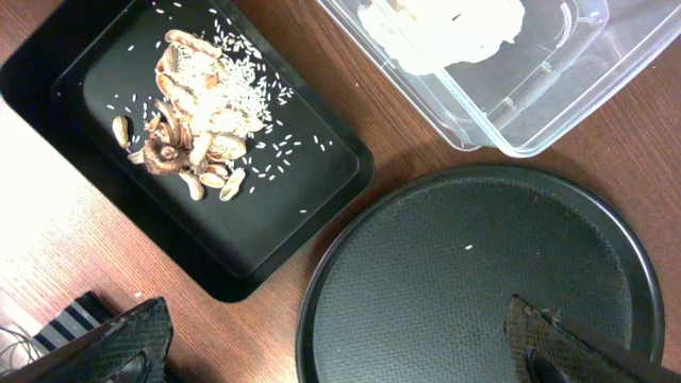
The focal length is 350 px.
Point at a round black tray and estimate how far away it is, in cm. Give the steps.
Location: (485, 233)
Edges: (314, 275), (653, 272)
Apparent size = √((653 - 314)² + (275 - 272)²) = 339 px
Physical size ≈ 33.9 cm
Distance = focal length · physical size / apparent size = 350 · 33.9 / 339 = 35.0 cm
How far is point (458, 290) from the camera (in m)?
0.349
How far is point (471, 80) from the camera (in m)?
0.324
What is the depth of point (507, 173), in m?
0.331
